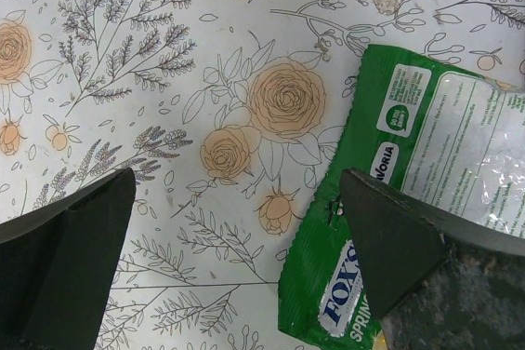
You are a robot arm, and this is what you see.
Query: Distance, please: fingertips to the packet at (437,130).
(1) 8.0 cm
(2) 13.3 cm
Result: 1
